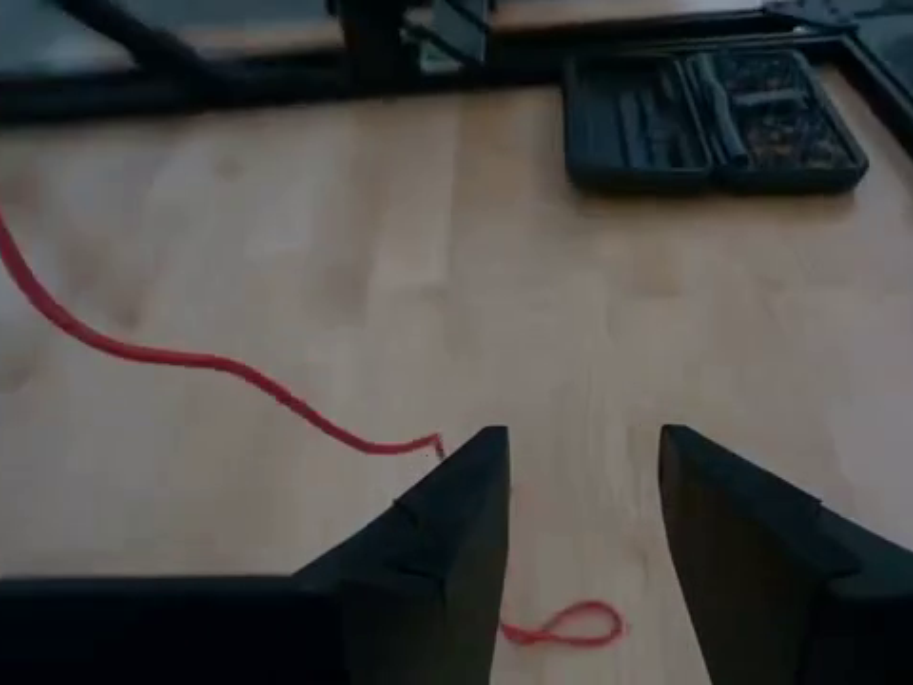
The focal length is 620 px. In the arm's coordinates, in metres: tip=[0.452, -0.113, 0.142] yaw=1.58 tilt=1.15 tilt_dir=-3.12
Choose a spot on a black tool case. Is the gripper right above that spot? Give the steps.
Black tool case: at (691, 122)
Where the gripper would land: below the image
Offset right in the image ≈ 0.096 m
Offset up in the image ≈ 0.332 m
Image right, in the arm's axes = (cos(yaw), sin(yaw)) = (cos(1.58), sin(1.58)) = (-0.009, 1.000)
Image up, in the arm's axes = (-sin(yaw), cos(yaw)) = (-1.000, -0.009)
Move = offset right × image right + offset up × image up = 0.096 × (-0.009, 1.000) + 0.332 × (-1.000, -0.009) = (-0.333, 0.093) m
New position = tip + move = (0.452, -0.113) + (-0.333, 0.093) = (0.119, -0.020) m
Distance to move = √((-0.333)² + 0.093²) = 0.346 m
Lined up (within 0.02 m)? 0.346 ≥ 0.02, so no
